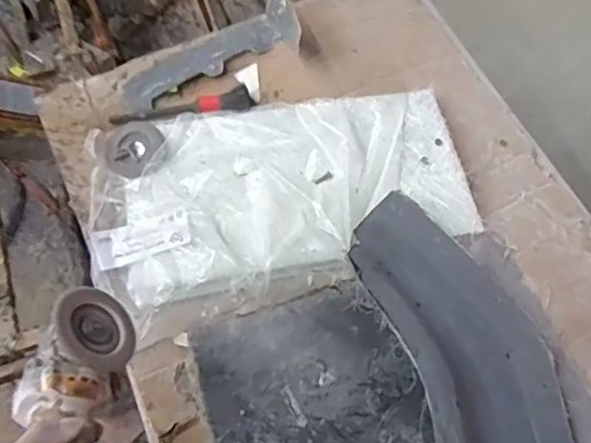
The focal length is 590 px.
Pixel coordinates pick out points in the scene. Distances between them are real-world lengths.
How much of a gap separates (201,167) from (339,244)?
253 millimetres

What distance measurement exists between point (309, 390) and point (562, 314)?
0.38 meters

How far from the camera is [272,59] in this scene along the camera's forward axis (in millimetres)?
1047

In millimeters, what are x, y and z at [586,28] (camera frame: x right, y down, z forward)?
(693, -459, 1332)

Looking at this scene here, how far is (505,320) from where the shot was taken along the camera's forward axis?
78.7 centimetres

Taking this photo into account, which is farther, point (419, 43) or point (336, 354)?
point (419, 43)

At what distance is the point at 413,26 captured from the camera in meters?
1.06

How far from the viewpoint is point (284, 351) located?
2.652 feet

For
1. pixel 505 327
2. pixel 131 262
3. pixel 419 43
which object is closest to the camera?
pixel 505 327

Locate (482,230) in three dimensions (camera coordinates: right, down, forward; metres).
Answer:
(0.287, 0.013, 0.876)

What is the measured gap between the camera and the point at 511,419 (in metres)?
0.75

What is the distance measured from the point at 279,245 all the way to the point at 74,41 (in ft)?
2.62

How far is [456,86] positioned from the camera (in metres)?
1.02

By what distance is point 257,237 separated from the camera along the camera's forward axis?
864 mm

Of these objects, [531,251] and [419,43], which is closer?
[531,251]

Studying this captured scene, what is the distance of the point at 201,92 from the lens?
3.305 ft

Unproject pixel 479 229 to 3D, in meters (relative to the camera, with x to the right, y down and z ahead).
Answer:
(0.280, 0.010, 0.873)

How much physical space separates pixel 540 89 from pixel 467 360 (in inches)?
36.45

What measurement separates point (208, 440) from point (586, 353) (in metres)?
0.52

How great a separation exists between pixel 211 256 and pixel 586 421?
54.5 cm

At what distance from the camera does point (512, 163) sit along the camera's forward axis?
962 millimetres

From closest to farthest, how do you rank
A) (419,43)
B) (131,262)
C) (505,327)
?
(505,327) < (131,262) < (419,43)
